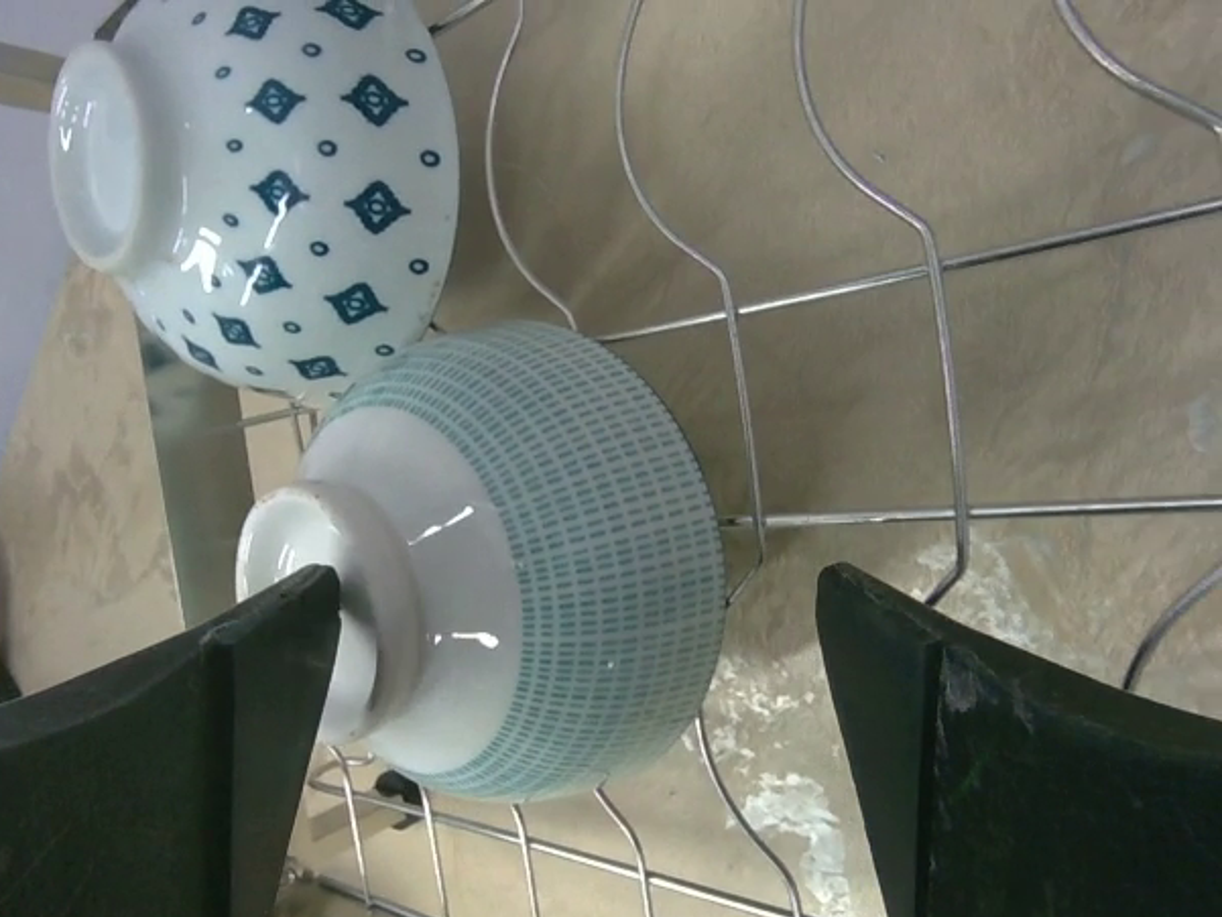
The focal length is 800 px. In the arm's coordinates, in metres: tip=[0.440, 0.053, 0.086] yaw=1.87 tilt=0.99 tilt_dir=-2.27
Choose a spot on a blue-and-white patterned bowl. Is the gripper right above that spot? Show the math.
Blue-and-white patterned bowl: pixel (257, 153)
Spot straight below the gripper: (578, 583)
Gap right in the image ~ -0.072 m
Gap up in the image ~ 0.087 m
Image right, in the arm's axes = (cos(yaw), sin(yaw)) = (cos(1.87), sin(1.87)) = (-0.295, 0.956)
Image up, in the arm's axes = (-sin(yaw), cos(yaw)) = (-0.956, -0.295)
Move = gap right * image right + gap up * image up = -0.072 * (-0.295, 0.956) + 0.087 * (-0.956, -0.295) = (-0.062, -0.094) m
New position = tip + move = (0.440, 0.053) + (-0.062, -0.094) = (0.378, -0.041) m
Distance to move = sqrt((-0.062)**2 + (-0.094)**2) = 0.113 m
Lined up (within 0.02 m)? 0.113 >= 0.02, so no
